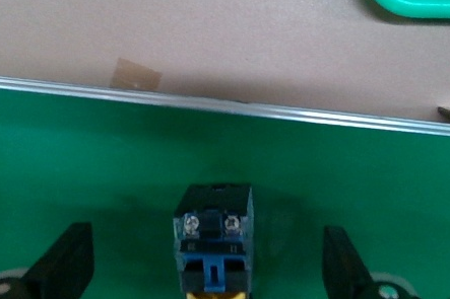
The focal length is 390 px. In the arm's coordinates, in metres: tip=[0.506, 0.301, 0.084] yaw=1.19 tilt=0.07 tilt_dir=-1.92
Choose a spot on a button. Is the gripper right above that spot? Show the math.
Button: pixel (212, 252)
Where the gripper would land: (211, 235)
Offset right in the image ≈ 0.003 m
Offset up in the image ≈ 0.003 m
Image right, in the arm's axes = (cos(yaw), sin(yaw)) = (cos(1.19), sin(1.19)) = (0.372, 0.928)
Image up, in the arm's axes = (-sin(yaw), cos(yaw)) = (-0.928, 0.372)
Move = offset right * image right + offset up * image up = 0.003 * (0.372, 0.928) + 0.003 * (-0.928, 0.372) = (-0.002, 0.004) m
Goal = tip + move = (0.506, 0.301) + (-0.002, 0.004) = (0.504, 0.305) m
Length of the move = sqrt((-0.002)^2 + 0.004^2) = 0.004 m
Lined up (within 0.02 m)? 0.004 < 0.02, so yes
